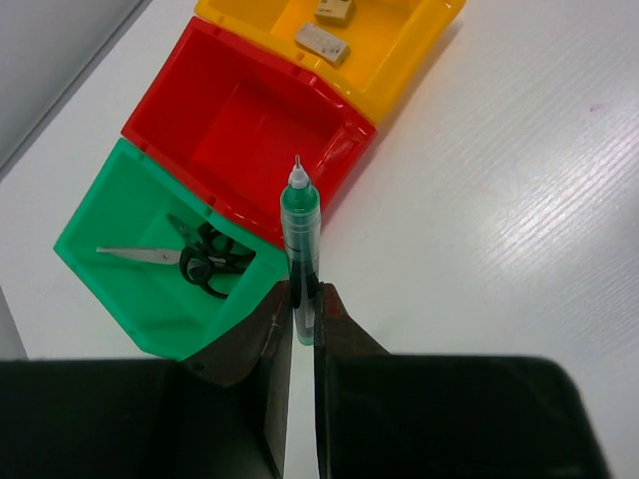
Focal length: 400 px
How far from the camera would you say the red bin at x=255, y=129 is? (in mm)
385
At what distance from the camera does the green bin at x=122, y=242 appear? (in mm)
397
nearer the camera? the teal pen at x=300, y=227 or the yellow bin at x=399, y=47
teal pen
